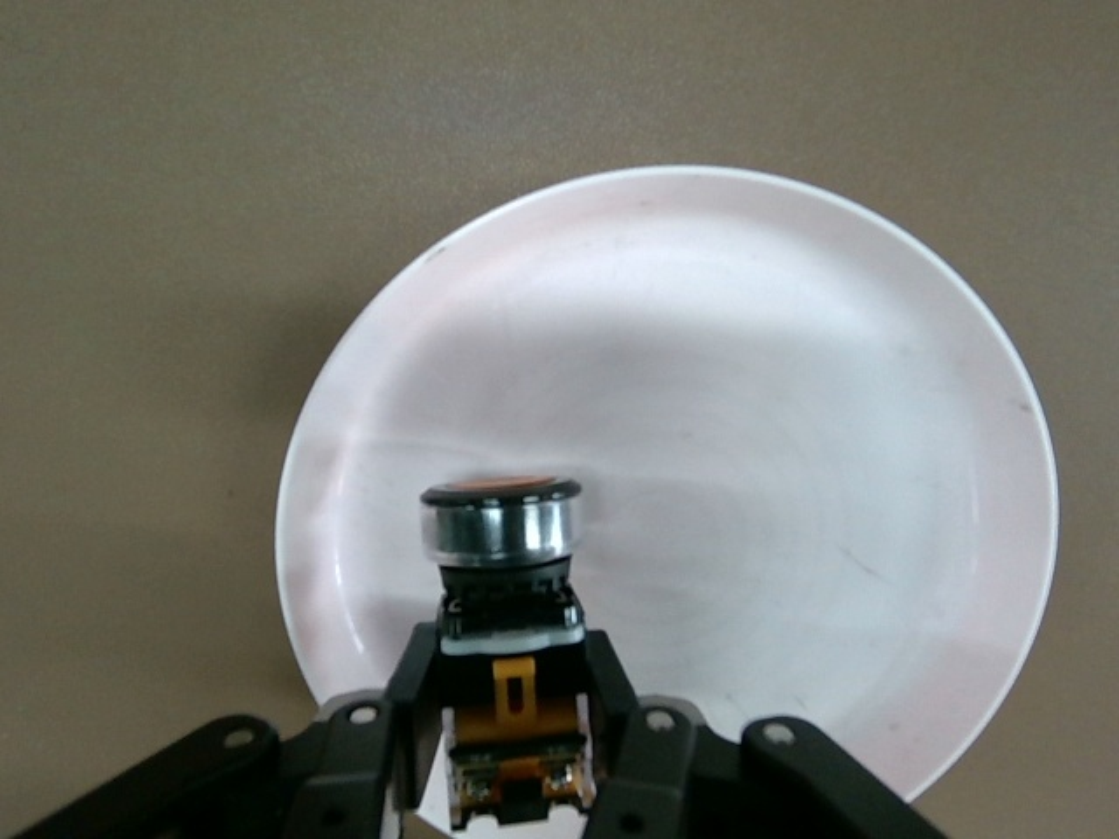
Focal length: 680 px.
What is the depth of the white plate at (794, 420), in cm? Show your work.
Actual span ≈ 17.7 cm
Opposite edges: (310, 398), (1055, 522)
Span in the image = √((1055 - 310)² + (522 - 398)²) = 755 px
Depth = focal length · actual span / span in the image = 680 · 17.7 / 755 = 15.9 cm
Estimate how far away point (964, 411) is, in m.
0.163
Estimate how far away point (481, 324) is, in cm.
16.2
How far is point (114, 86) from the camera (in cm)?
15.3
